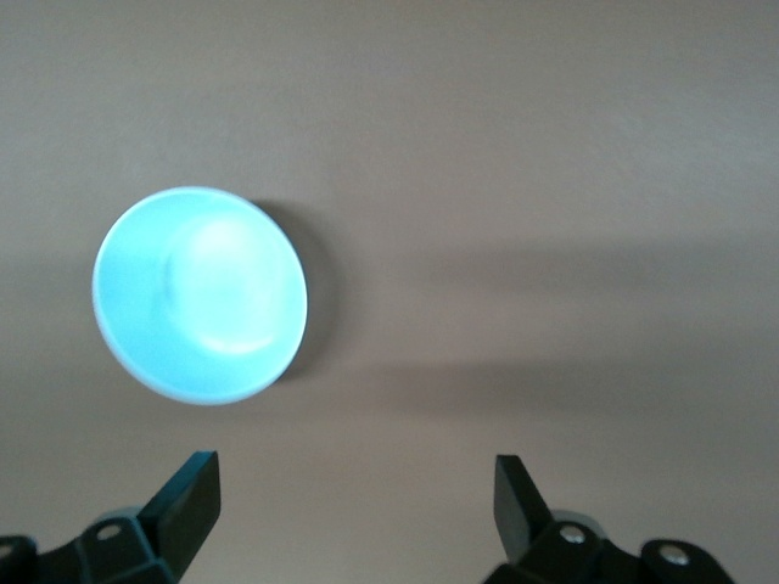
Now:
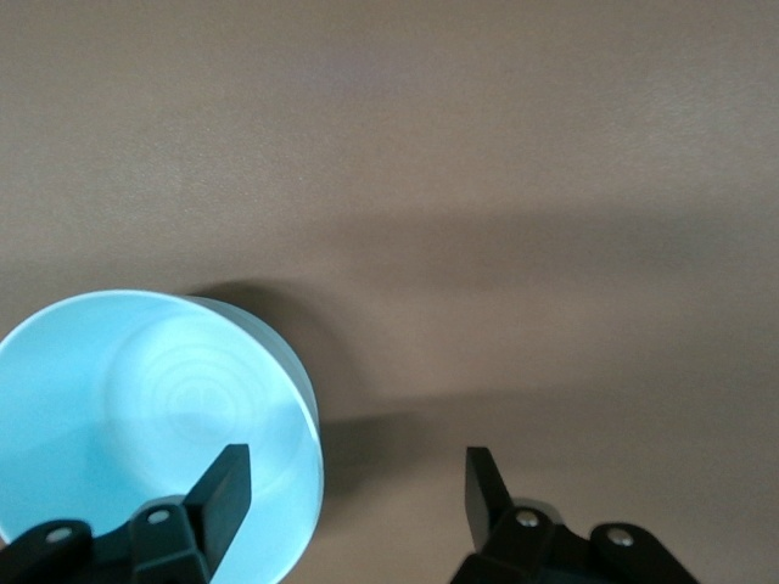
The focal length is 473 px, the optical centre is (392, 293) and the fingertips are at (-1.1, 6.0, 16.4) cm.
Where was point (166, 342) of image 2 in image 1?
[219, 234]
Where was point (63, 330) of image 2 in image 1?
[158, 215]
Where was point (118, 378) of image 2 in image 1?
[178, 256]
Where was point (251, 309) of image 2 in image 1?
[283, 226]
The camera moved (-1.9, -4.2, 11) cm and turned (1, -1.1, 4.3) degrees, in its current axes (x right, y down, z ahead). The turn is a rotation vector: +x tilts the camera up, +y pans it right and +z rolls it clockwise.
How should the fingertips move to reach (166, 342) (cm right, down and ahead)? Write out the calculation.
Same point in image 1: (219, 234)
Lens distortion: small
Corrected for the turn = (219, 234) rotated by (-1, 1.1, -4.3) degrees = (226, 255)
Shift in y = 255 - 342 = -87 px
Pixels from centre = 255 - 293 = -38 px
Depth = (focal length * move down - pixels from centre * move ahead) / shift = (473 * (-4.2) - (-38) * 11) / (-87) = (-1986.6 - (-418)) / (-87) = -1568.6 / (-87) = 18.0 cm
Right of the camera = (x - centre x) * depth / focal length = (166 - 392) * 18.0 / 473 = -8.6 cm
Down from the camera = (y - centre y) * depth / focal length = (342 - 293) * 18.0 / 473 = 1.9 cm
From the fingertips = (right, down, depth) - fingertips = (-8.6, 1.9, 18.0) - (-1.1, 6.0, 16.4) = (-7.5, -4.1, 1.6) cm
Between the fingers? no
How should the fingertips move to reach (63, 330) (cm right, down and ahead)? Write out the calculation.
Same point in image 1: (158, 215)
Lens distortion: small
Corrected for the turn = (158, 215) rotated by (-1, 1.1, -4.3) degrees = (165, 241)
Shift in x = 165 - 63 = 102 px
Pixels from centre = 165 - 392 = -227 px
Depth = (focal length * move right - pixels from centre * move ahead) / shift = (473 * (-1.9) - (-227) * 11) / 102 = (-898.7 - (-2497)) / 102 = 1598.3 / 102 = 15.7 cm
Right of the camera ~ -11.1 cm
Down from the camera ~ 1.2 cm
From the fingertips = (right, down, depth) - fingertips = (-11.1, 1.2, 15.7) - (-1.1, 6.0, 16.4) = (-10.0, -4.8, -0.7) cm
Between the fingers? no
